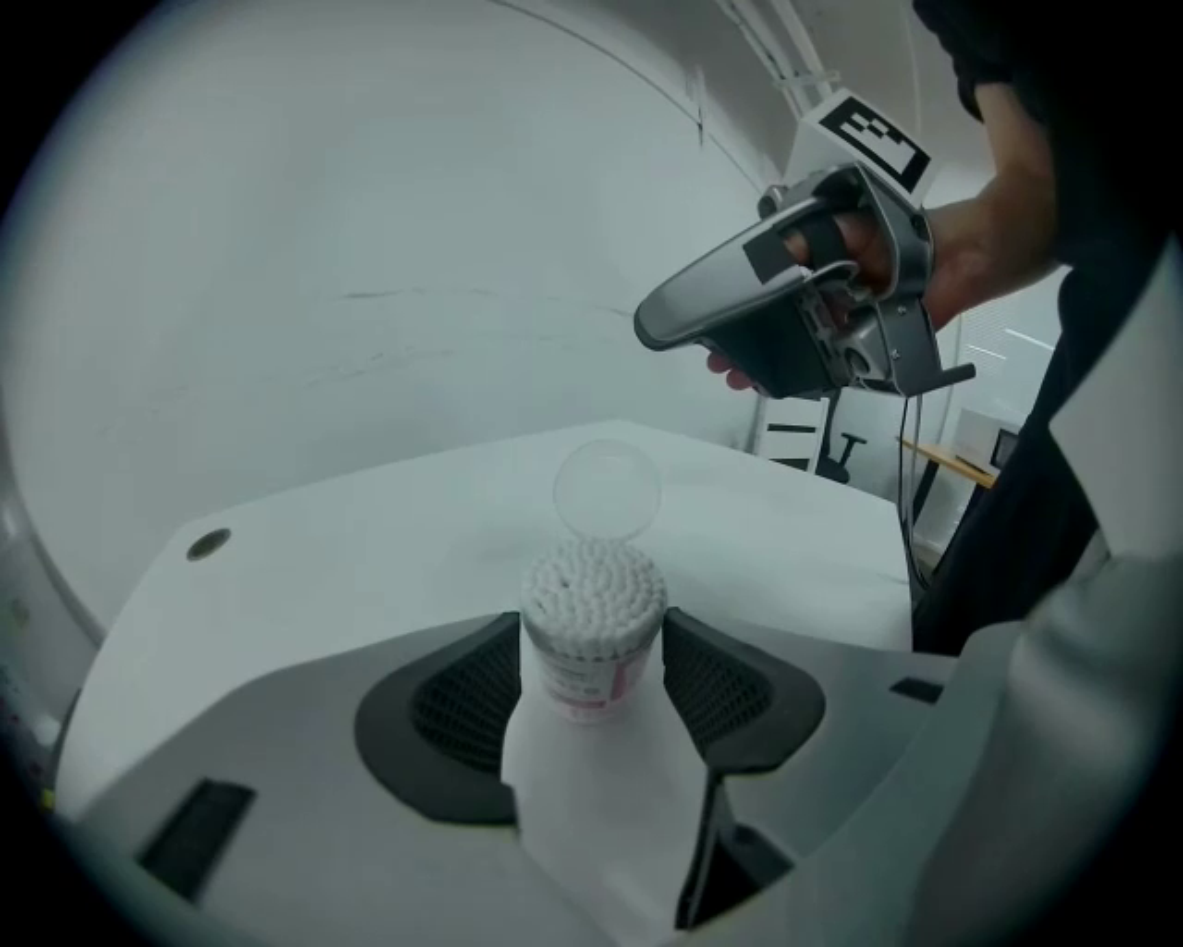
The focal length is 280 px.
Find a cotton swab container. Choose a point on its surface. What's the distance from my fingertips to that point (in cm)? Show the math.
Where the fingertips would meet: pixel (611, 604), depth ≈ 11.0 cm
Cotton swab container: pixel (594, 596), depth ≈ 8.5 cm
Ahead = object depth - fingertip depth = 8.5 - 11.0 = -2.5 cm
Right of the fingertips ≈ -0.7 cm
Down from the fingertips ≈ -1.5 cm
Straight-line distance = √(ahead² + right² + down²) = √((-2.5)² + (-0.7)² + (-1.5)²) = 3.0 cm
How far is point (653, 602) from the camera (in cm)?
8.6
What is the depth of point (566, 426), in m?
0.839
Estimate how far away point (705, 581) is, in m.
0.222
